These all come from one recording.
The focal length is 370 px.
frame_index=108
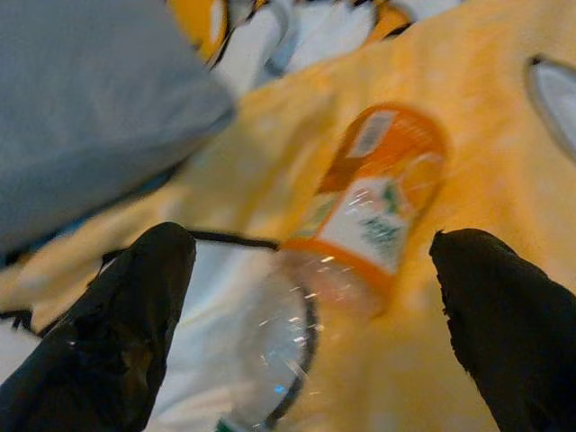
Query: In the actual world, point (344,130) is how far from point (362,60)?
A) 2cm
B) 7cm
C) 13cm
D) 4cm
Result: B) 7cm
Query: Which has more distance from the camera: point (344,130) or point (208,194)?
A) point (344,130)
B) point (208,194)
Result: A) point (344,130)
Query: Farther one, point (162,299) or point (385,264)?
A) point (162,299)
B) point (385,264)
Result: B) point (385,264)
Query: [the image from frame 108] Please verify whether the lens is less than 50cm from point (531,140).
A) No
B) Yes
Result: B) Yes
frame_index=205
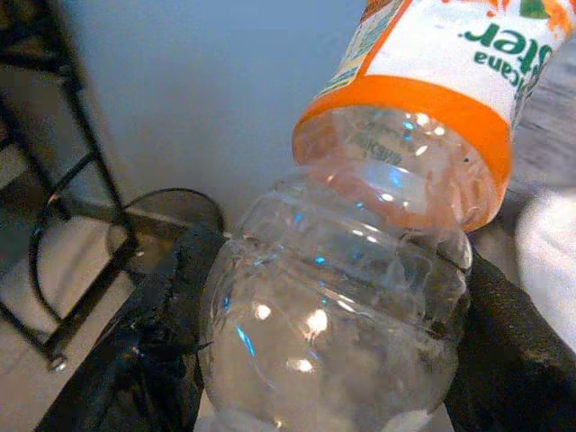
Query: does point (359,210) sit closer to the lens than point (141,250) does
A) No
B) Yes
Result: B) Yes
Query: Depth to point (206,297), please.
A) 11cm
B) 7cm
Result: B) 7cm
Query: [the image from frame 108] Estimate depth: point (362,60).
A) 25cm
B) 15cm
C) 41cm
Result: A) 25cm
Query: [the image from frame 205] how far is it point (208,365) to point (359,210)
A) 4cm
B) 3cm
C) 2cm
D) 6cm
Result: A) 4cm
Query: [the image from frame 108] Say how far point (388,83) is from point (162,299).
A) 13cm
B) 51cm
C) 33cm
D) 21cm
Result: D) 21cm
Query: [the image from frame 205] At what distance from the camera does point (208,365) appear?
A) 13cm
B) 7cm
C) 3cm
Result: B) 7cm
